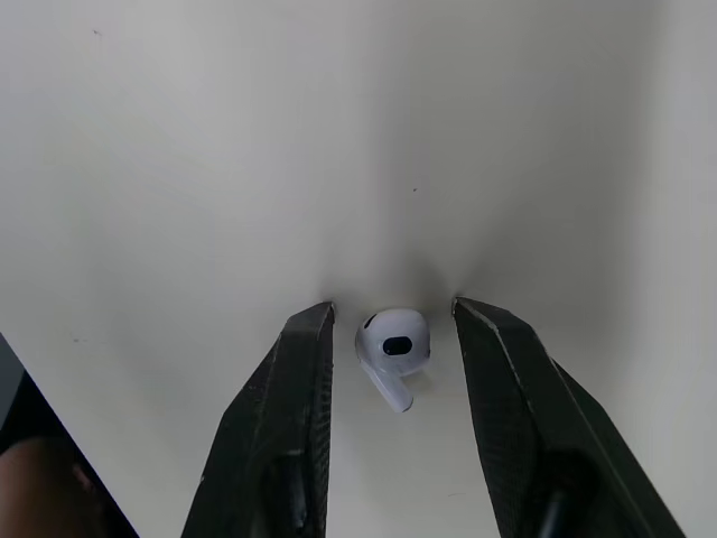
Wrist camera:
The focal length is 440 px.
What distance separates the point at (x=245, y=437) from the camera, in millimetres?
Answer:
62
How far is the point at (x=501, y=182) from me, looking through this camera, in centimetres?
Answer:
9
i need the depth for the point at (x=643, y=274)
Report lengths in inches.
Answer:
4
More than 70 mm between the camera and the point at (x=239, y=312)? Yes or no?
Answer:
yes
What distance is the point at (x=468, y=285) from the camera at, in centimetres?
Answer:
10
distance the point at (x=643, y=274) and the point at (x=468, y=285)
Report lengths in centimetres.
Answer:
4
